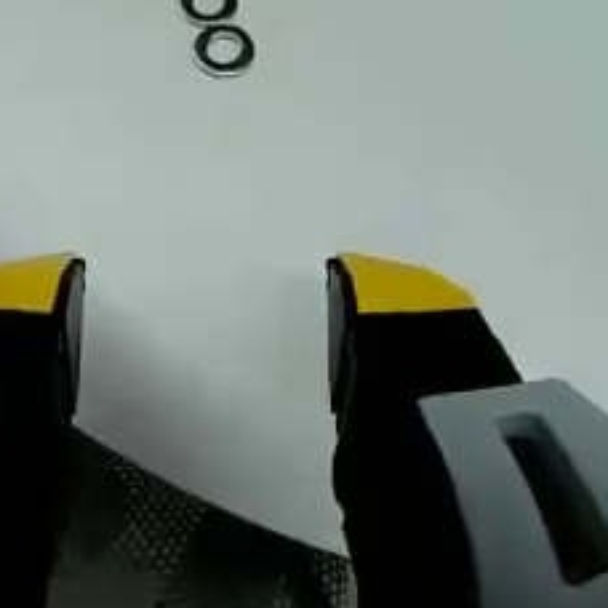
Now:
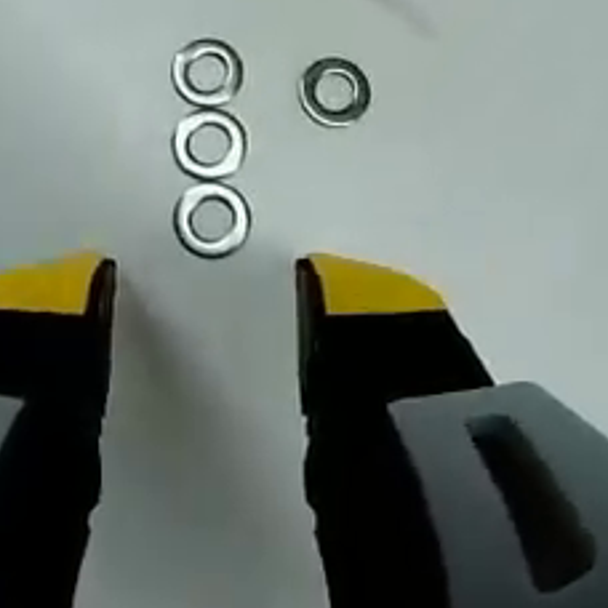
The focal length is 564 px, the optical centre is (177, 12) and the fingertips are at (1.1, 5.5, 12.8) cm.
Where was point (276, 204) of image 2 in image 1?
[264, 36]
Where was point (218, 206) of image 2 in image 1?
[224, 40]
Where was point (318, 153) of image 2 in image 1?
out of view
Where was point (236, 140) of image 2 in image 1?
out of view
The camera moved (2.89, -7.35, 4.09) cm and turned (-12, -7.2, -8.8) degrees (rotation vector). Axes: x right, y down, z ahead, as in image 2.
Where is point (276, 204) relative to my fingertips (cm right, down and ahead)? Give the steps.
Match in image 1: (264, 36)
Lens distortion: small
Without the rotation = (264, 36) rotated by (12, 7.2, 8.8) degrees = (344, -64)
Disparity in y = -64 - 204 = -268 px
Pixels from centre = -64 - 12 = -76 px
Depth = (focal length × move down - pixels from centre × move ahead) / disparity = (564 × (-7.35) - (-76) × 4.09) / (-268) = (-4145.4 - (-310.84)) / (-268) = -3834.56 / (-268) = 14.3 cm
Right of the camera ≈ 2.6 cm
Down from the camera ≈ 5.1 cm
Offset = (right, down, depth) - fingertips = (2.6, 5.1, 14.3) - (1.1, 5.5, 12.8) = (1.5, -0.4, 1.5) cm
Between the fingers? no
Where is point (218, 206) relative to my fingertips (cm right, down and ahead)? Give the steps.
Match in image 1: (224, 40)
Lens distortion: small
Without the rotation = (224, 40) rotated by (12, 7.2, 8.8) degrees = (302, -66)
Disparity in y = -66 - 206 = -272 px
Pixels from centre = -66 - 12 = -78 px
Depth = (focal length × move down - pixels from centre × move ahead) / disparity = (564 × (-7.35) - (-78) × 4.09) / (-272) = (-4145.4 - (-319.02)) / (-272) = -3826.38 / (-272) = 14.1 cm
Right of the camera ≈ 1.1 cm
Down from the camera ≈ 5.1 cm
Offset = (right, down, depth) - fingertips = (1.1, 5.1, 14.1) - (1.1, 5.5, 12.8) = (0.0, -0.4, 1.3) cm
Between the fingers? maybe
